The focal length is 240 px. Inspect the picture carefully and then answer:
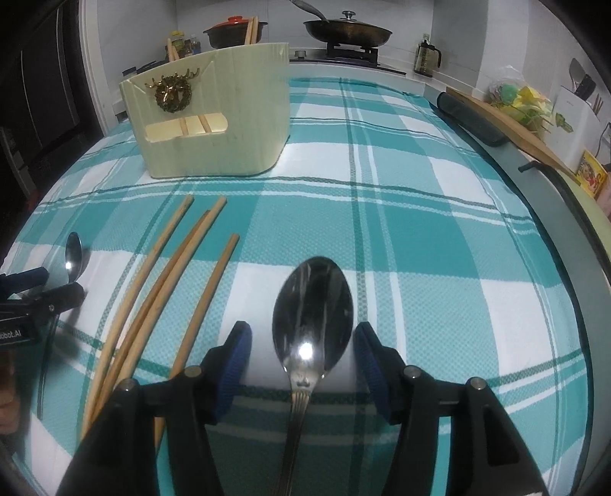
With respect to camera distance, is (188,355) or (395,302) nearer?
(188,355)

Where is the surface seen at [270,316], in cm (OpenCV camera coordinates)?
(-1.8, 2.9, 12.8)

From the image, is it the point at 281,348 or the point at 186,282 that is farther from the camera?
the point at 186,282

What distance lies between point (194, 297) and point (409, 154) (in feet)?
0.89

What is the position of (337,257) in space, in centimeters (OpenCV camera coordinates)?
(2.3, -0.4, 15.2)

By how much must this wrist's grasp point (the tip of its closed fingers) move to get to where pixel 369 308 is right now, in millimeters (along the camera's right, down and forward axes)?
(38, -11, 1)

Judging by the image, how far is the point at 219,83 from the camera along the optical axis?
0.435ft

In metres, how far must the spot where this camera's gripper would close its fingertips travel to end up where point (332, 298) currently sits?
0.03

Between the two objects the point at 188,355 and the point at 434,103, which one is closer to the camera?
the point at 188,355

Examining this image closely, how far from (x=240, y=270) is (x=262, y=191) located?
0.08 metres

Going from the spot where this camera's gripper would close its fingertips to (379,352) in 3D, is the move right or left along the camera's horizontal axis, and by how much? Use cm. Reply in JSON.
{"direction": "right", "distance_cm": 3.2}

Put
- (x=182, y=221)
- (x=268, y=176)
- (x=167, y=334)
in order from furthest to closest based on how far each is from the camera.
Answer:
(x=268, y=176) → (x=182, y=221) → (x=167, y=334)

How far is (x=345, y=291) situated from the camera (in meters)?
0.11

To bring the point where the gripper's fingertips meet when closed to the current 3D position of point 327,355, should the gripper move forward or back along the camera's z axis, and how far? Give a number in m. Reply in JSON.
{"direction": "back", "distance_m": 0.034}

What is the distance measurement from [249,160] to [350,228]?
0.11 meters

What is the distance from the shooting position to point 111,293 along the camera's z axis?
13.1 cm

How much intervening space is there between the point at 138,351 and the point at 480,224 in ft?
0.96

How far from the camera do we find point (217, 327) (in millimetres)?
123

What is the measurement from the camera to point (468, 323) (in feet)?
0.40

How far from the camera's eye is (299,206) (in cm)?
18.1

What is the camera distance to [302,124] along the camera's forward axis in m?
0.29

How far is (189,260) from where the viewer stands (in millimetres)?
149

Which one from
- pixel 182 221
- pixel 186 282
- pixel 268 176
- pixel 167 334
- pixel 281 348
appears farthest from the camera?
pixel 268 176

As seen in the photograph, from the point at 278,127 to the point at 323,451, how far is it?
10.14 inches

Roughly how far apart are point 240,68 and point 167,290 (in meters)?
0.17

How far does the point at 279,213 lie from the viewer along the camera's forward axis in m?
0.18

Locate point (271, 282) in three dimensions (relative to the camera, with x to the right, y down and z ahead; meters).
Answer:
(-0.018, 0.011, 0.141)
